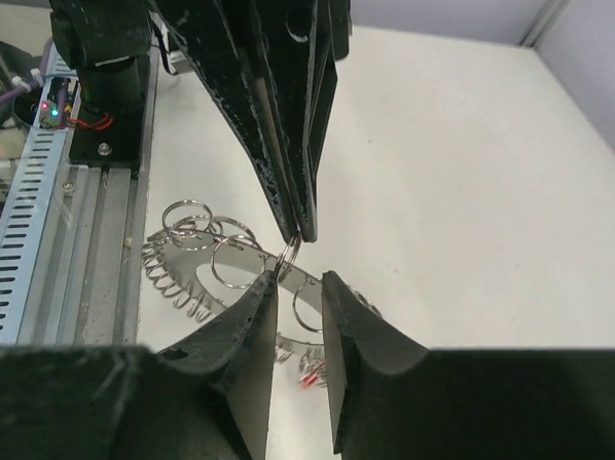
The red tag at (311, 374) sits 221mm from the gripper's fingertips.
